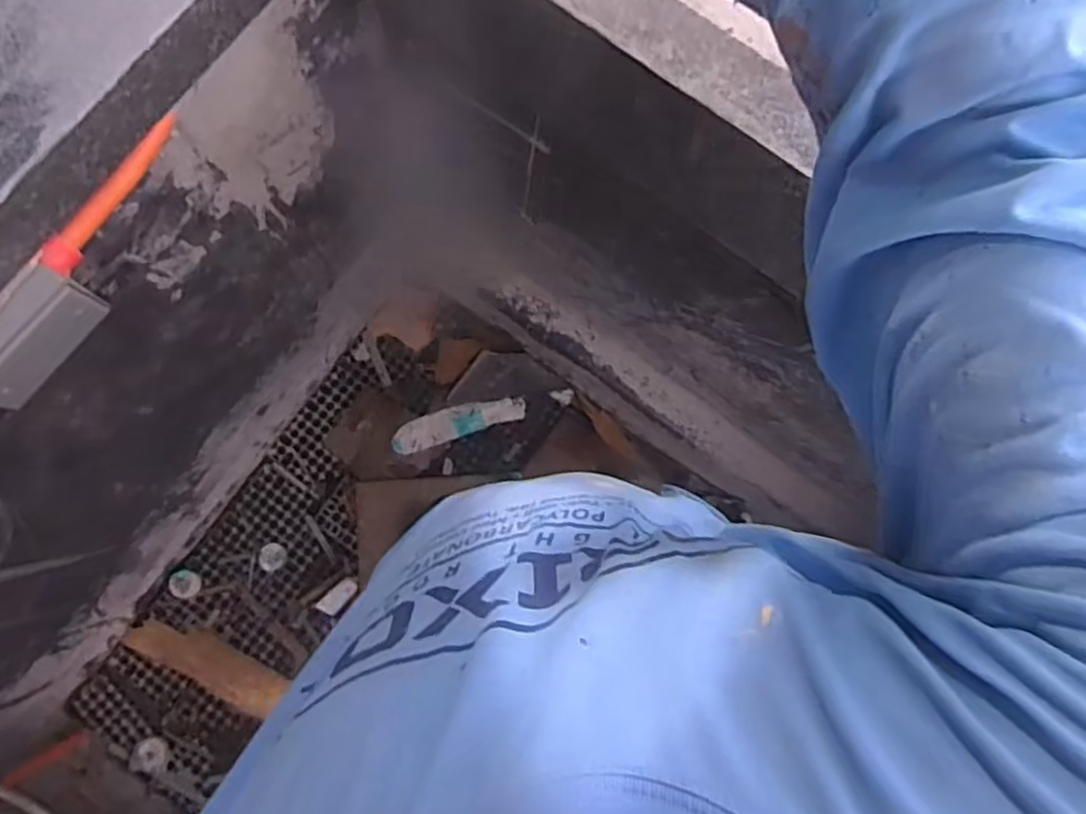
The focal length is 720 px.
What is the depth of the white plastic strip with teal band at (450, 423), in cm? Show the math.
Endpoints: (390, 444), (524, 400)
True span ≈ 30.1 cm
Span in the image = √((524 - 390)² + (444 - 400)²) = 141 px
Depth = focal length · true span / span in the image = 720 · 30.1 / 141 = 153.7 cm
